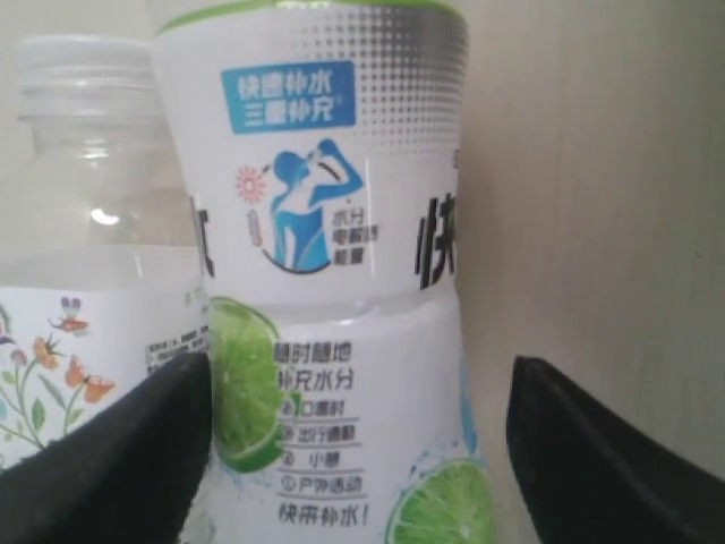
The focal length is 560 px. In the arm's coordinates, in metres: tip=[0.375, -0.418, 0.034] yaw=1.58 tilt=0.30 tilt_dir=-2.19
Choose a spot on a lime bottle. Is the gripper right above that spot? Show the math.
Lime bottle: at (330, 227)
Where the gripper would land: (367, 395)
Offset right in the picture ≈ -0.004 m
Offset up in the picture ≈ 0.039 m
Picture right, in the arm's axes = (cos(yaw), sin(yaw)) = (cos(1.58), sin(1.58)) = (-0.009, 1.000)
Picture up, in the arm's axes = (-sin(yaw), cos(yaw)) = (-1.000, -0.009)
Move = offset right · picture right + offset up · picture up = -0.004 · (-0.009, 1.000) + 0.039 · (-1.000, -0.009) = (-0.039, -0.004) m
Goal = tip + move = (0.375, -0.418) + (-0.039, -0.004) = (0.336, -0.422) m
Length of the move = √((-0.039)² + (-0.004)²) = 0.039 m
Lined up (within 0.02 m)? 0.039 ≥ 0.02, so no
